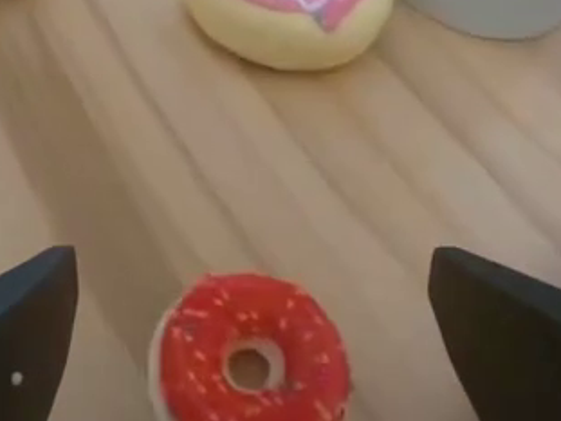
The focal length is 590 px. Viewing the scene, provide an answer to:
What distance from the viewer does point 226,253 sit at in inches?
6.98

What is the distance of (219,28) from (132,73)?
0.036 m

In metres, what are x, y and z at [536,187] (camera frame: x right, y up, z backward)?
(0.089, 0.009, -0.219)

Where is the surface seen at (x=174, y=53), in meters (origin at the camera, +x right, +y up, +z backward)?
(-0.041, 0.059, -0.217)

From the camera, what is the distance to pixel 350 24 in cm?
20.8

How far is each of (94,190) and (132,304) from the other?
0.040 m

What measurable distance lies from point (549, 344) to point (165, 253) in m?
0.113

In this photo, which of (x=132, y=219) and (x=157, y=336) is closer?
(x=157, y=336)

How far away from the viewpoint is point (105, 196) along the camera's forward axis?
178 millimetres

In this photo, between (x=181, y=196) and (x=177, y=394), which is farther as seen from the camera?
(x=181, y=196)

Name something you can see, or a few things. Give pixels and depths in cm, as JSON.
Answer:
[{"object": "red donut", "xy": [249, 373], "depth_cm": 15.0}]

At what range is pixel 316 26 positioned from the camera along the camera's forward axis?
203mm

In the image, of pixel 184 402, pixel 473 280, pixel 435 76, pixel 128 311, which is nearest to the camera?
pixel 473 280

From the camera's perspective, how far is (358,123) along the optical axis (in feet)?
0.714

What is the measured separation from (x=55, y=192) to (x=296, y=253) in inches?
3.02

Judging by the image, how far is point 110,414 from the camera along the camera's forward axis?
14.6 centimetres

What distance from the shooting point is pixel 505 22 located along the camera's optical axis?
0.251 meters

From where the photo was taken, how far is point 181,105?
0.204 m
